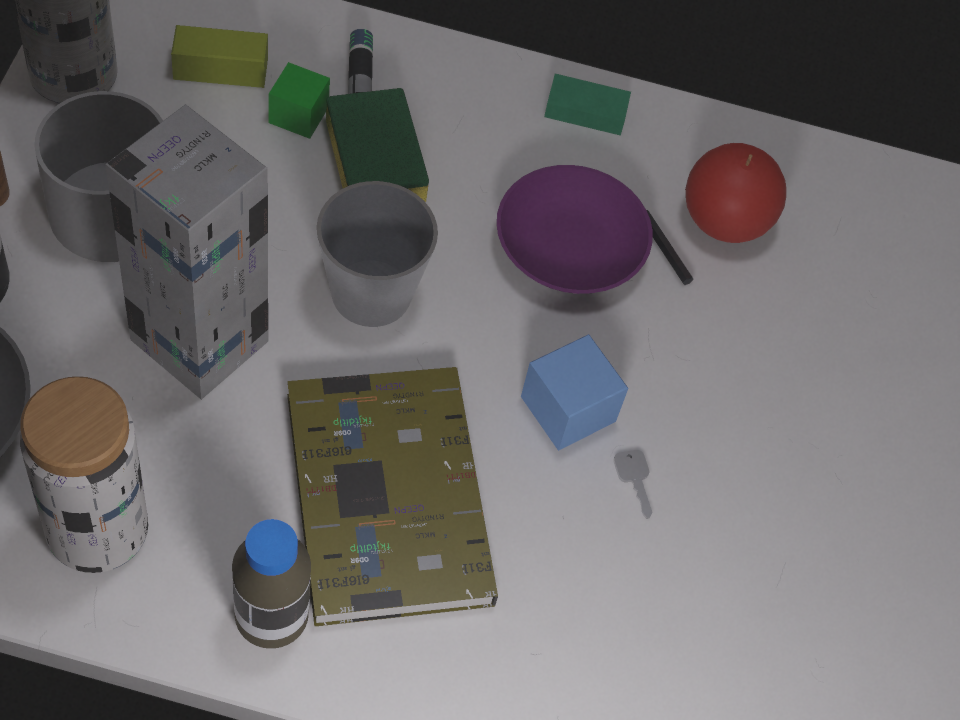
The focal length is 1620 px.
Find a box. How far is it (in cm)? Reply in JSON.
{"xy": [192, 248], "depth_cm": 95.0}
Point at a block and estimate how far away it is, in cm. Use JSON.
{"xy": [573, 392], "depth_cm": 107.9}
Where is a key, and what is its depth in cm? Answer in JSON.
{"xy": [634, 475], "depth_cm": 110.3}
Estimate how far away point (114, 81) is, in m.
1.228
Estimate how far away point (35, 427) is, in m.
0.913
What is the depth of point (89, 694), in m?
1.923
